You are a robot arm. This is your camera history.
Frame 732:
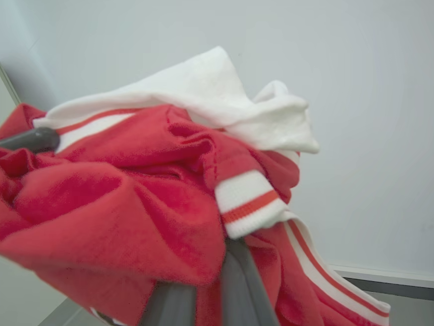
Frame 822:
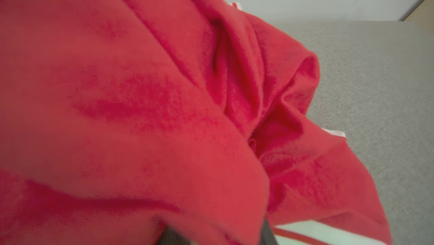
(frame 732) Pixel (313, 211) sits 581 mm from the camera.
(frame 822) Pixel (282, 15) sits 382 mm from the camera.
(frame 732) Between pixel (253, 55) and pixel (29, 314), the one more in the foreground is pixel (253, 55).
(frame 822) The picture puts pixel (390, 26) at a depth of 279 mm.
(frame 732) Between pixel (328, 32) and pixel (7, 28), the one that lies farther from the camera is pixel (7, 28).
